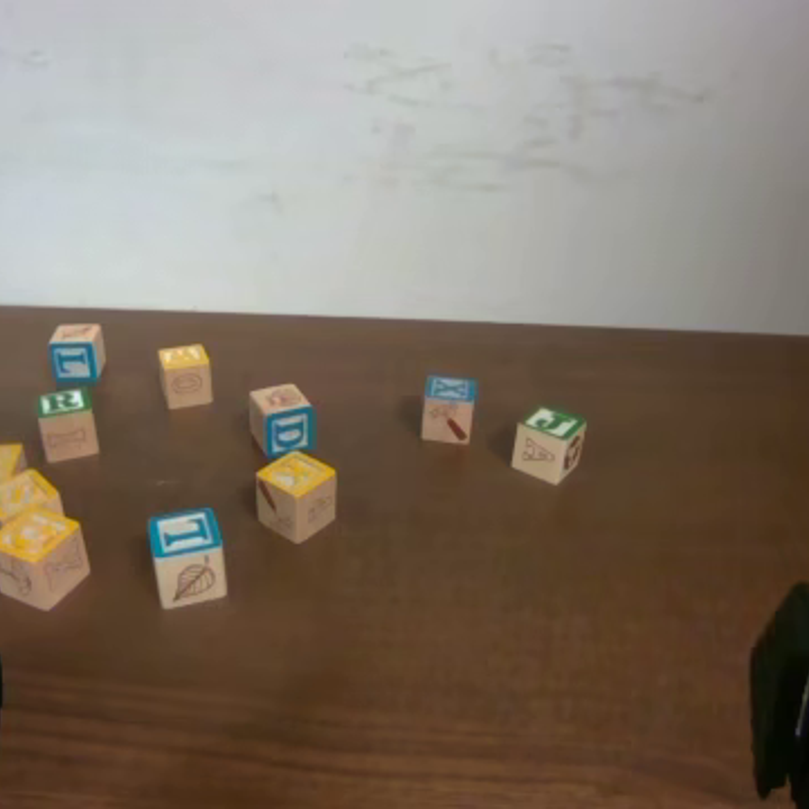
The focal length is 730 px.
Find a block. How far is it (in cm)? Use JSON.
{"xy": [295, 484], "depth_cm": 36.4}
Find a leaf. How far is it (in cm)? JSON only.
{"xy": [196, 576], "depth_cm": 32.9}
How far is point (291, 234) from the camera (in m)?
0.597
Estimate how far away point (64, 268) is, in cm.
62.4
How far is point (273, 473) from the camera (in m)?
0.371
